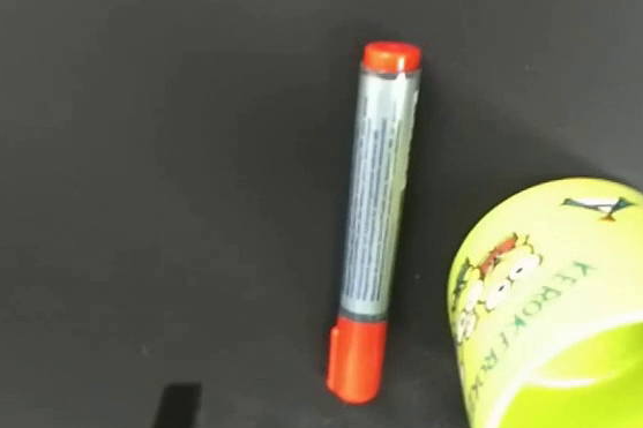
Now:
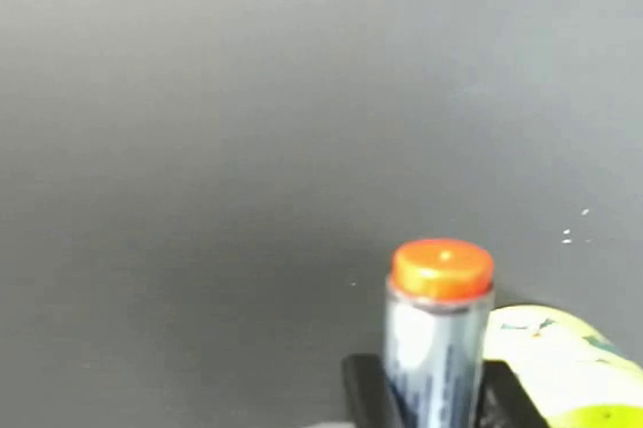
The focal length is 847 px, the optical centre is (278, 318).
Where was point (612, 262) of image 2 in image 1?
out of view
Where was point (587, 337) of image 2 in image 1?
out of view
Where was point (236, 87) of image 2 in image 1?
out of view
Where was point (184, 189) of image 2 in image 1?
out of view
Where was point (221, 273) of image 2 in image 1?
[237, 98]
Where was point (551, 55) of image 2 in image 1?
out of view
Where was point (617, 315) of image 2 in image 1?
out of view
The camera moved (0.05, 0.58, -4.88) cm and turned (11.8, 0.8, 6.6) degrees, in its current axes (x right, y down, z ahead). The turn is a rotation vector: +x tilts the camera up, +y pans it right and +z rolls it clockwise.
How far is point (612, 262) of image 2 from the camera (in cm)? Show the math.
In image 1: out of view, so can't triangulate
Estimated depth ≈ 33.5 cm
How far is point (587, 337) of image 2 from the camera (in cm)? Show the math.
In image 1: out of view, so can't triangulate
Estimated depth ≈ 30.4 cm
